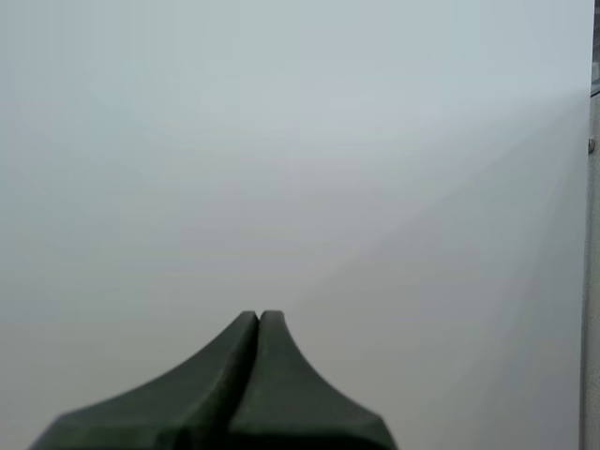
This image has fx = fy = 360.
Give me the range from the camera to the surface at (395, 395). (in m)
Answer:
0.471
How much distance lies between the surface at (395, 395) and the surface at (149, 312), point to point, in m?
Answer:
0.334
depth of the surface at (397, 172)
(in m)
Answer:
0.479
